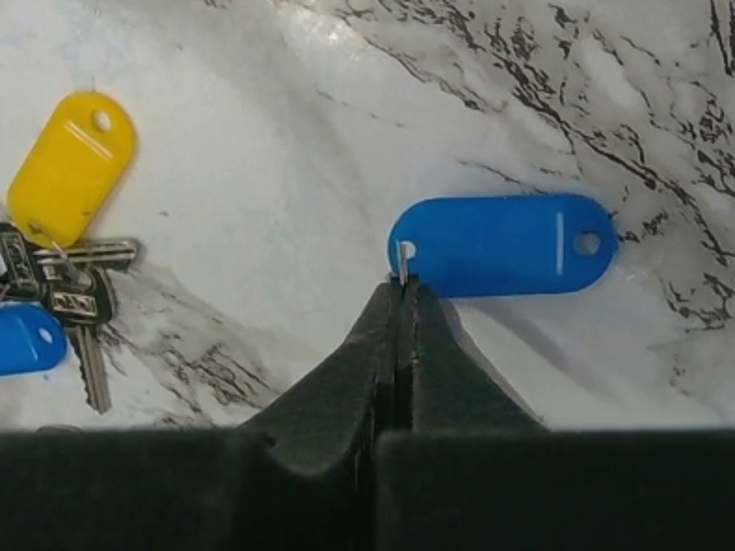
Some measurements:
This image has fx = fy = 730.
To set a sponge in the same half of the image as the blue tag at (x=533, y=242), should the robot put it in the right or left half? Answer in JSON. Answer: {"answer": "right"}
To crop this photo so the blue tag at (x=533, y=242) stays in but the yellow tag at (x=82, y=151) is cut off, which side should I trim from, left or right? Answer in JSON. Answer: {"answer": "left"}
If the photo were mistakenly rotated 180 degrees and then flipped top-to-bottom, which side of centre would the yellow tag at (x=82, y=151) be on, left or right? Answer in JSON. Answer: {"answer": "right"}
